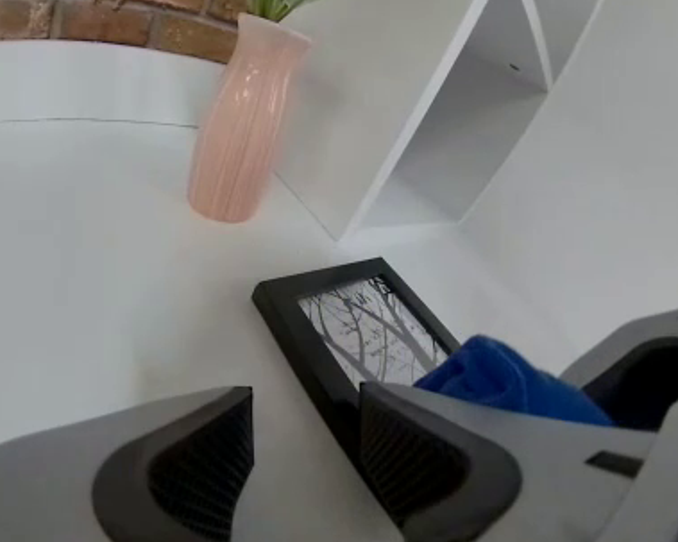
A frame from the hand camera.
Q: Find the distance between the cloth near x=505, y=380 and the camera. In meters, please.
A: 0.084 m.
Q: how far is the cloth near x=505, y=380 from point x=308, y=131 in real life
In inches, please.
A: 9.1 in.
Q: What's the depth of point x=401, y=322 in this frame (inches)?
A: 6.8 in.
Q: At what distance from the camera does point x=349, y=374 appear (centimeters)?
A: 12.7 cm.
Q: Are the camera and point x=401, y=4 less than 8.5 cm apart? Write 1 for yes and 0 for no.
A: 0
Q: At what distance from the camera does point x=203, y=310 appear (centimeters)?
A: 12.1 cm.
